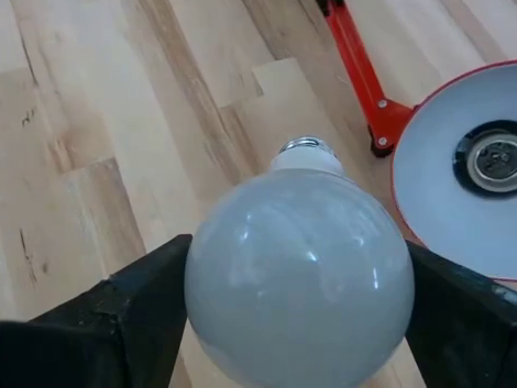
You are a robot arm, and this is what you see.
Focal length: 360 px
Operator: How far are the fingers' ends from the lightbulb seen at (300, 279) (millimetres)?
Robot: 33
